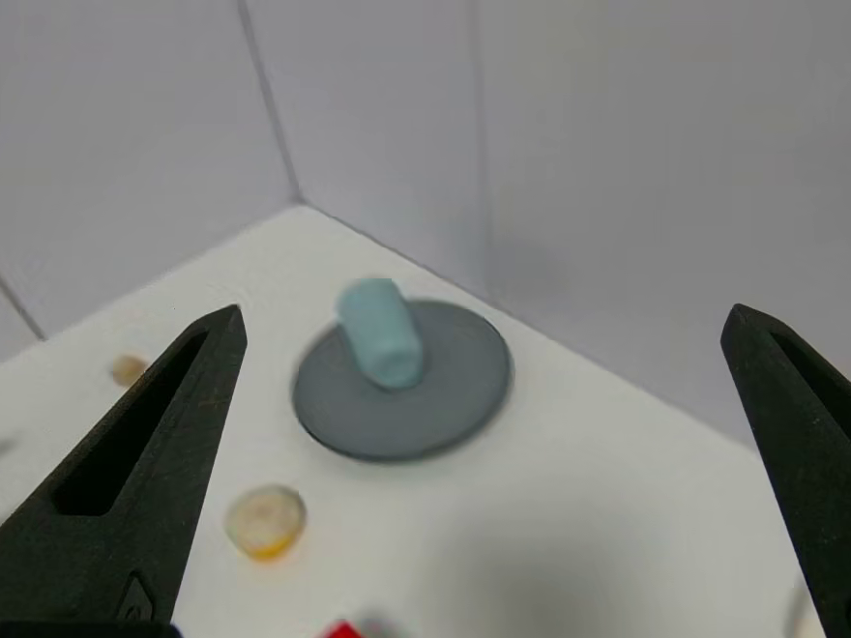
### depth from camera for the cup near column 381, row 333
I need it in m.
Somewhere near 0.634 metres.

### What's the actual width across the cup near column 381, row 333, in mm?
Around 70 millimetres, I'd say.

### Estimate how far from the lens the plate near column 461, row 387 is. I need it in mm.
Maybe 665 millimetres.

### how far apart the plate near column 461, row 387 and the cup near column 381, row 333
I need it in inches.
Estimated: 4.1 inches.

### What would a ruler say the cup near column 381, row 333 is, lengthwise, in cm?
12.6 centimetres or so.

